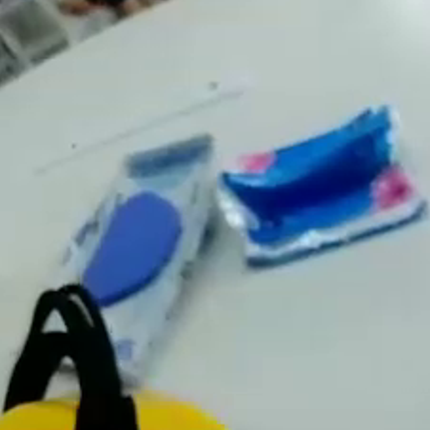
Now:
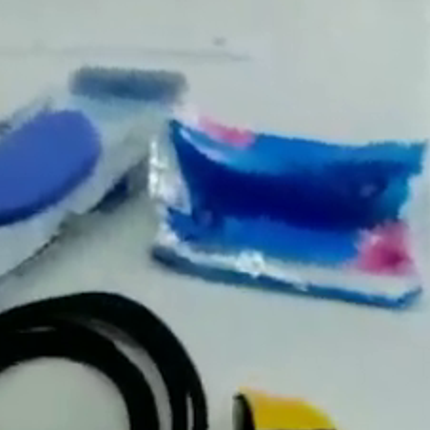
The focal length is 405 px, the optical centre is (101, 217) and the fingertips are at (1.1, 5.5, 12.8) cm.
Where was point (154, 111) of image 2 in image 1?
[202, 168]
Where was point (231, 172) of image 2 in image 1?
[274, 188]
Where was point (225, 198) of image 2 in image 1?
[277, 207]
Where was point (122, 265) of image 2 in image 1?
[229, 281]
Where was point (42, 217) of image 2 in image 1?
[165, 274]
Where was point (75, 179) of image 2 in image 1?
[174, 238]
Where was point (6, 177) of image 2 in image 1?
[123, 259]
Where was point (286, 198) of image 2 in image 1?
[315, 188]
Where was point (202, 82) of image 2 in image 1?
[219, 127]
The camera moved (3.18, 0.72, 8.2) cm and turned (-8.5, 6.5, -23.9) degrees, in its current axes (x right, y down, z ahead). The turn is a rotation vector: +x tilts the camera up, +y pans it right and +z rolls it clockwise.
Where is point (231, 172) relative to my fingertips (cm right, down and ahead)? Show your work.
Match in image 1: (274, 188)
Lens distortion: too large to triangulate
Depth by eye ≈ 18.0 cm
Right of the camera ≈ 6.0 cm
Down from the camera ≈ -2.1 cm
Offset = (right, down, depth) - fingertips = (6.0, -2.1, 18.0) - (1.1, 5.5, 12.8) = (4.9, -7.6, 5.2) cm
Between the fingers? no
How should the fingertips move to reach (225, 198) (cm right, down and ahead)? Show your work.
Match in image 1: (277, 207)
Lens distortion: too large to triangulate
Depth by eye ≈ 18.6 cm
Right of the camera ≈ 5.9 cm
Down from the camera ≈ -0.9 cm
Offset = (right, down, depth) - fingertips = (5.9, -0.9, 18.6) - (1.1, 5.5, 12.8) = (4.8, -6.4, 5.8) cm
Between the fingers? no
